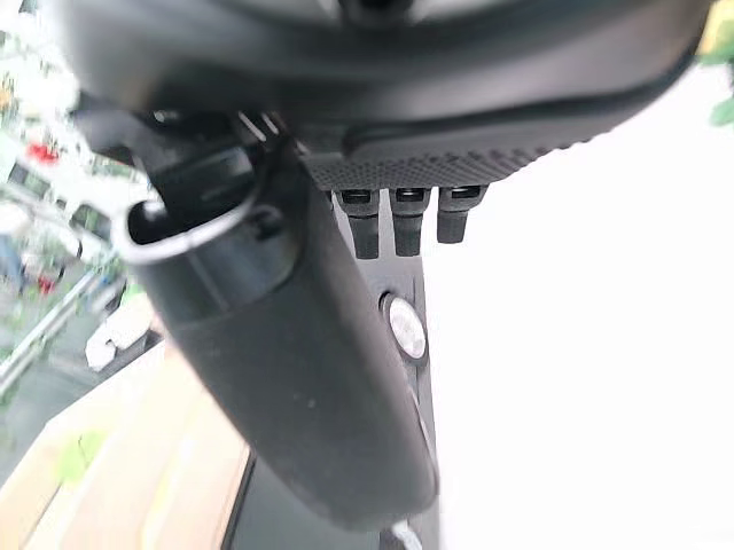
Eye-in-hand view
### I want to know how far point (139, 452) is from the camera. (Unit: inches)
13.4

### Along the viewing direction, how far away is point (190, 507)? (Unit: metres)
0.347

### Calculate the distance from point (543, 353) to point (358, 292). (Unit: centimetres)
73.2

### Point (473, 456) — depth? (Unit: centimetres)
66.7

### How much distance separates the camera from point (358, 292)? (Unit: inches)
2.7

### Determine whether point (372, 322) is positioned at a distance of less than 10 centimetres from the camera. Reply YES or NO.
YES

